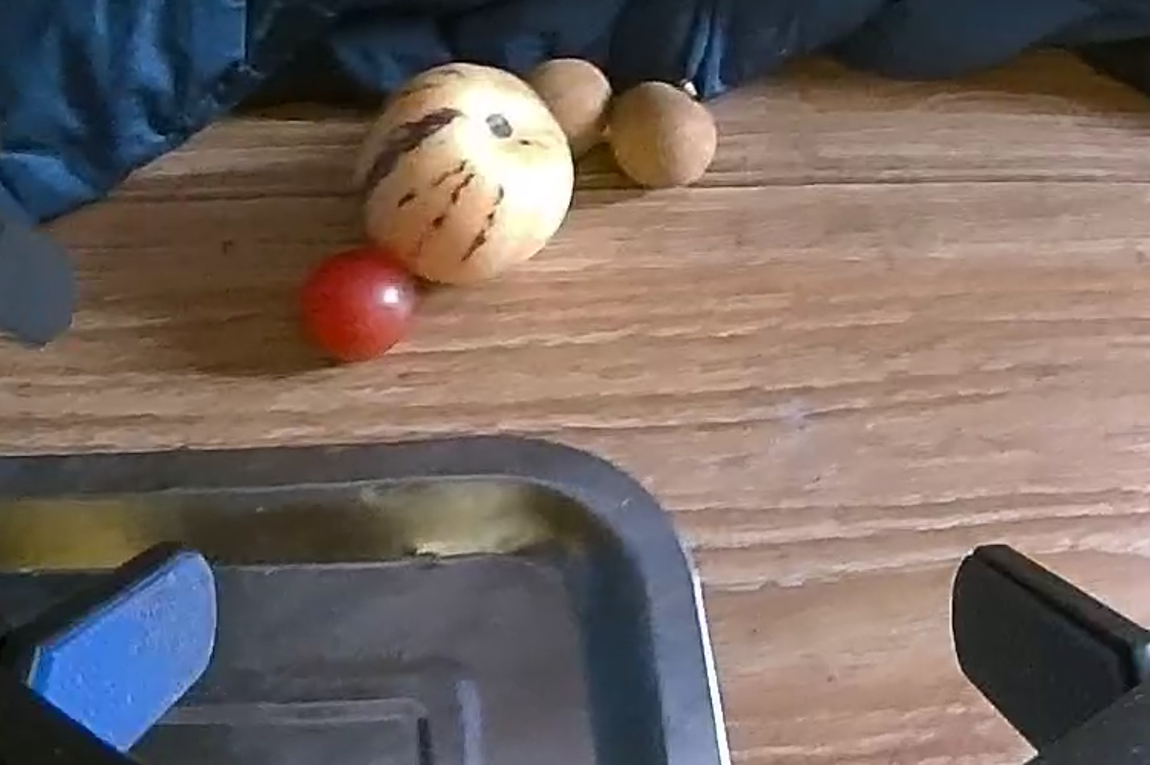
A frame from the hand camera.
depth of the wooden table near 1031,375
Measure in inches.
around 10.3 inches
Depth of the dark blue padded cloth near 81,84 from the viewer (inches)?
around 10.8 inches
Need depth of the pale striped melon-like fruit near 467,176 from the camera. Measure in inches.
around 9.6 inches
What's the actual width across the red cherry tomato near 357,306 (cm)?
around 2.7 centimetres
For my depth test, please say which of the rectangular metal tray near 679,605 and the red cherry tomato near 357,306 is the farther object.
the red cherry tomato
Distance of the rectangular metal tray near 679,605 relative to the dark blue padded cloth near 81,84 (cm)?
around 19.7 centimetres
